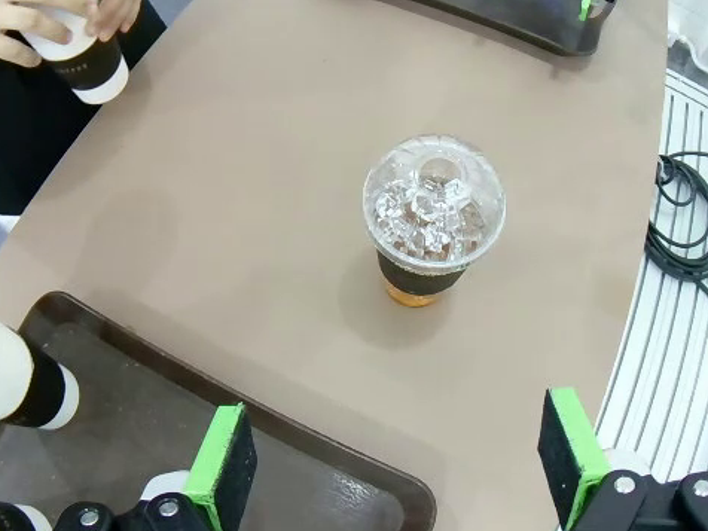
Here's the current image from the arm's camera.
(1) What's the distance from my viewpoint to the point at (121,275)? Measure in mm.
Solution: about 472 millimetres
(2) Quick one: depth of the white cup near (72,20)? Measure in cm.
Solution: about 34.2 centimetres
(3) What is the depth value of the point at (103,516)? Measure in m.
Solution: about 0.097 metres
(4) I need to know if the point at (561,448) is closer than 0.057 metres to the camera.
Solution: nope
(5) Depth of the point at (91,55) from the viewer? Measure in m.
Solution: about 0.381 metres
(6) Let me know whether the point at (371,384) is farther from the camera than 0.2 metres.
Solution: yep
